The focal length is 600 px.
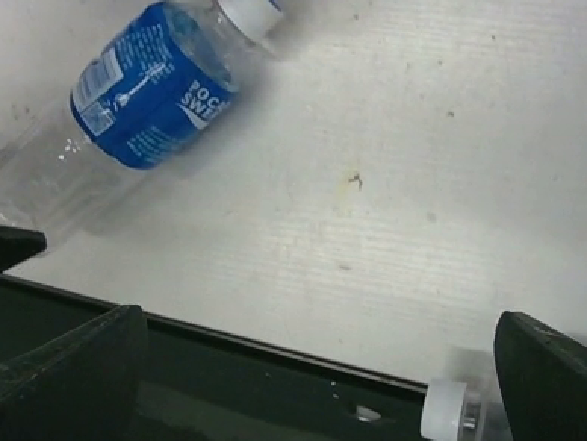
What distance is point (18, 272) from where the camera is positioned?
0.439m

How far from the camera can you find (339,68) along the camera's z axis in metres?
0.321

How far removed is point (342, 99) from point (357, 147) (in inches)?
1.07

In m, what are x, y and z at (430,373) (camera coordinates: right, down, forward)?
(0.076, 0.084, 0.322)

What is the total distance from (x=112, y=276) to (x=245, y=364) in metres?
0.110

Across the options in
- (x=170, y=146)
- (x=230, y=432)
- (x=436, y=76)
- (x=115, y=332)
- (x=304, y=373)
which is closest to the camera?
(x=115, y=332)

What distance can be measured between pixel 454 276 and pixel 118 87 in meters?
0.197

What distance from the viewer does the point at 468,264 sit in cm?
30.6

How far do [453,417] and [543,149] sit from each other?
0.136 meters

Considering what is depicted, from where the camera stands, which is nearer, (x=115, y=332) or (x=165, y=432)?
(x=115, y=332)

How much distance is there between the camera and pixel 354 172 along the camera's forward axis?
32.5cm

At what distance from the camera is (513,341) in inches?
5.13

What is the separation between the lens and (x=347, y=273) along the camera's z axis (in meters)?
0.335

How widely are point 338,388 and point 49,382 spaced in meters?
0.268

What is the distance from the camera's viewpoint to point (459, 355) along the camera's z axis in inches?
12.36

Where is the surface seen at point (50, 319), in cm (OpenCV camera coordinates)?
(-17.3, 7.1, 43.2)

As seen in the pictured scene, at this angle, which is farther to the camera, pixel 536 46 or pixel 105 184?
pixel 105 184

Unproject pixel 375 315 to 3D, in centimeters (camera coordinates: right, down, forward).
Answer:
(4.6, 5.4, 33.1)

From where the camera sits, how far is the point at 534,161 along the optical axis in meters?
0.286

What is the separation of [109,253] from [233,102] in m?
0.136

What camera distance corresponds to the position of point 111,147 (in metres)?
0.320

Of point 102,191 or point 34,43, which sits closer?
point 102,191

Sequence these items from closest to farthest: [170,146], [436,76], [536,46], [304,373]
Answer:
[536,46], [436,76], [170,146], [304,373]
